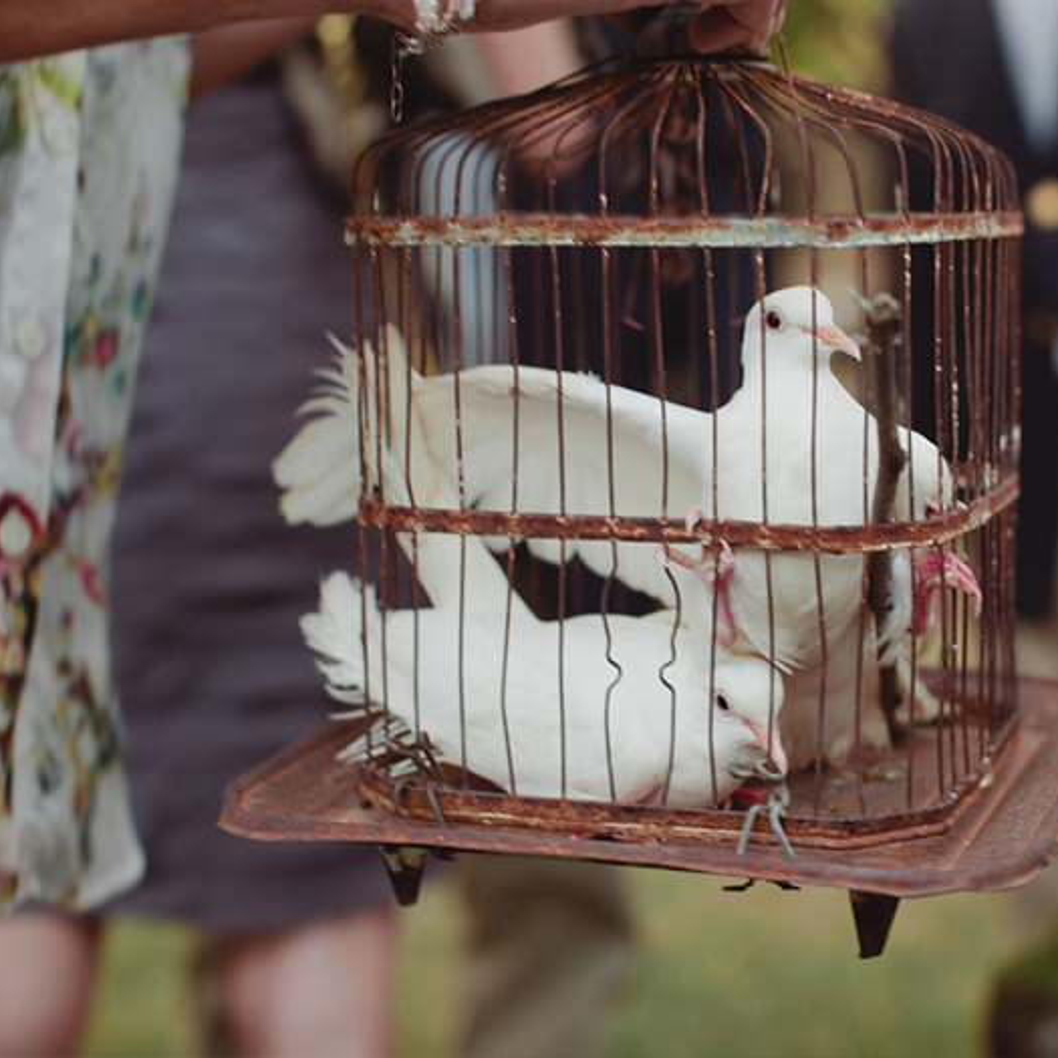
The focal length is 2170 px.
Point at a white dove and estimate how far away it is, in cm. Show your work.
Position in the image: (694, 474)
Edge pixels: (319, 408), (972, 583)
Span in the image = √((972 − 319)² + (583 − 408)²) = 676 px
Actual span ≈ 29.5 cm
Distance = focal length × actual span ÷ span in the image = 2170 × 29.5 ÷ 676 = 94.7 cm
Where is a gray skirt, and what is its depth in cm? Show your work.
Position in the image: (228, 522)
Edge pixels: (216, 928), (240, 87)
Span in the image = √((240 − 216)² + (928 − 87)²) = 841 px
Actual span ≈ 50.3 cm
Distance = focal length × actual span ÷ span in the image = 2170 × 50.3 ÷ 841 = 129.8 cm
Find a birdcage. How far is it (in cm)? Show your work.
Position in the image: (684, 498)
Edge pixels: (635, 47), (732, 869)
Span in the image = √((732 − 635)² + (869 − 47)²) = 828 px
Actual span ≈ 36.9 cm
Distance = focal length × actual span ÷ span in the image = 2170 × 36.9 ÷ 828 = 96.7 cm
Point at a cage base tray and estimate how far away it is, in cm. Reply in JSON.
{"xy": [913, 865], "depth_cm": 88.7}
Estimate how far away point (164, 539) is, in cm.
130.0
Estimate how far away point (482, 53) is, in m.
1.287
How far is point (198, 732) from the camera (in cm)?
130.9
